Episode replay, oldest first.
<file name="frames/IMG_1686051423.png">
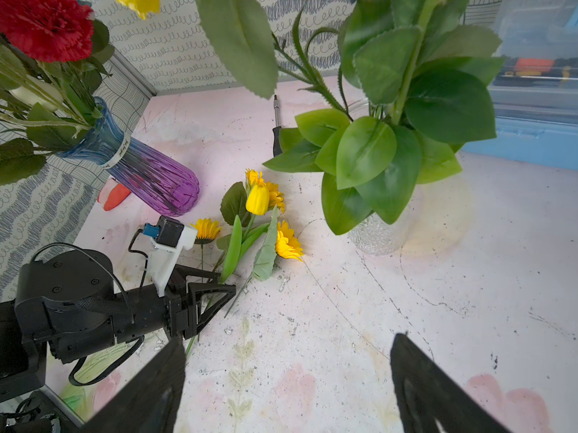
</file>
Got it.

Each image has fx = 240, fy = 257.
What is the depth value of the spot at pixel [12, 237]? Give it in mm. 550
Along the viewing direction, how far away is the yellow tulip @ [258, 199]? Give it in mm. 376
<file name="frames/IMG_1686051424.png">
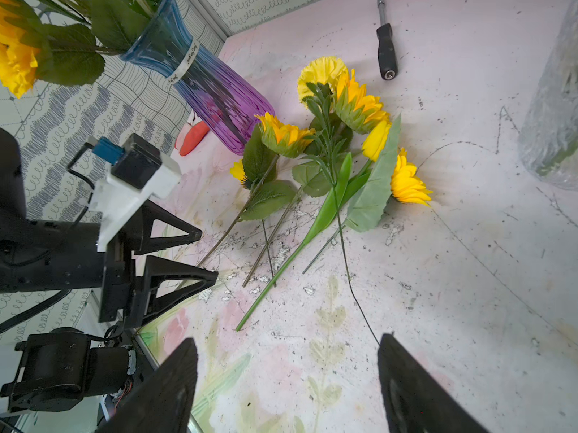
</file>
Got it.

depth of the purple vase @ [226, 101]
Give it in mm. 357
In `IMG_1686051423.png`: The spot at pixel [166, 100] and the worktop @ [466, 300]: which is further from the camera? spot at pixel [166, 100]
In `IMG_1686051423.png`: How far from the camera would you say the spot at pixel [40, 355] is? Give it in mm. 233
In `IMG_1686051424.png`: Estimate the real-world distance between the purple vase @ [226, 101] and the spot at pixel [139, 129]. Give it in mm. 401
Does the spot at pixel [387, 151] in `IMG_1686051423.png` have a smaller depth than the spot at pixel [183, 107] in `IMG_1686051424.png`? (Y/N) Y
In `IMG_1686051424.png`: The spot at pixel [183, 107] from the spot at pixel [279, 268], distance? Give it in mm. 593
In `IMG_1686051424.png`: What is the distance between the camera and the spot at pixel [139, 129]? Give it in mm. 620
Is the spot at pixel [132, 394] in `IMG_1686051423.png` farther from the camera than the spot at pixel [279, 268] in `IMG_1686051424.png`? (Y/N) N
